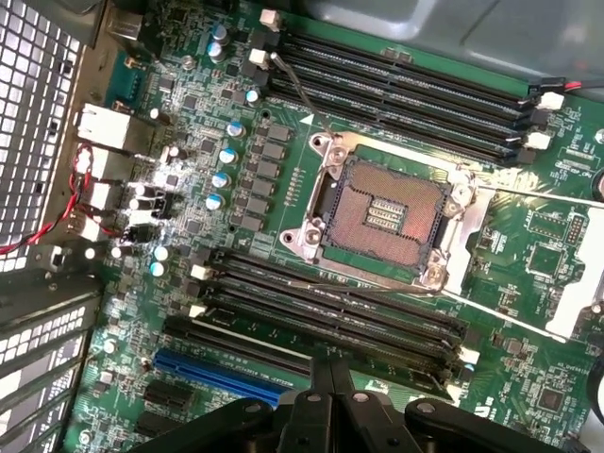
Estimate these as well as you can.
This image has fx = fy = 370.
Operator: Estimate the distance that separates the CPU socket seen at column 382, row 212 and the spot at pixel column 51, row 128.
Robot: 16.9 cm
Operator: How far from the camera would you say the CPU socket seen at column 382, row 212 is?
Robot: 20.6 cm
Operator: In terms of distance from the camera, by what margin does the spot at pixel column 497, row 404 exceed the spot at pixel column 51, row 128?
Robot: 4.1 cm
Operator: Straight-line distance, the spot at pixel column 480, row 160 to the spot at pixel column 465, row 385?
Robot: 12.7 cm
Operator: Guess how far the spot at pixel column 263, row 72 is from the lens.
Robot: 18.8 cm
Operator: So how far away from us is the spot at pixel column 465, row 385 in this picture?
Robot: 21.1 cm
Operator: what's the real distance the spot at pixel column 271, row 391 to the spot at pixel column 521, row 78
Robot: 21.8 cm
